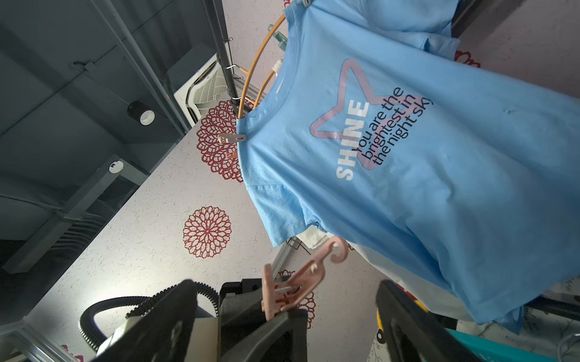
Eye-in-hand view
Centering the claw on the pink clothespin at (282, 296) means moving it 0.4 cm to the left and 3.3 cm down.
